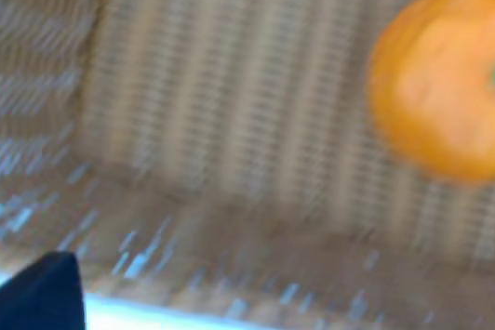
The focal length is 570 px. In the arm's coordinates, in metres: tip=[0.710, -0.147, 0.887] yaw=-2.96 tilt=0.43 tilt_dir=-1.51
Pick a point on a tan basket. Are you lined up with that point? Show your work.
Tan basket: at (180, 138)
Going straight down, the gripper lands at: (260, 203)
Gap right in the image ≈ -0.037 m
Gap up in the image ≈ 0.030 m
Image right, in the arm's axes = (cos(yaw), sin(yaw)) = (cos(-2.96), sin(-2.96)) = (-0.984, -0.181)
Image up, in the arm's axes = (-sin(yaw), cos(yaw)) = (0.181, -0.984)
Move = gap right × image right + gap up × image up = -0.037 × (-0.984, -0.181) + 0.030 × (0.181, -0.984) = (0.042, -0.023) m
Target = tip + move = (0.710, -0.147) + (0.042, -0.023) = (0.752, -0.170) m
Length of the move = √(0.042² + (-0.023)²) = 0.048 m
Lined up (within 0.02 m)? 0.048 ≥ 0.02, so no
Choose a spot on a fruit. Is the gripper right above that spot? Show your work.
Fruit: at (473, 73)
Going straight down, the gripper lands at: (260, 203)
Gap right in the image ≈ 0.077 m
Gap up in the image ≈ 0.054 m
Image right, in the arm's axes = (cos(yaw), sin(yaw)) = (cos(-2.96), sin(-2.96)) = (-0.984, -0.181)
Image up, in the arm's axes = (-sin(yaw), cos(yaw)) = (0.181, -0.984)
Move = gap right × image right + gap up × image up = 0.077 × (-0.984, -0.181) + 0.054 × (0.181, -0.984) = (-0.066, -0.067) m
Target = tip + move = (0.710, -0.147) + (-0.066, -0.067) = (0.644, -0.214) m
Length of the move = √((-0.066)² + (-0.067)²) = 0.094 m
Lined up (within 0.02 m)? 0.094 ≥ 0.02, so no
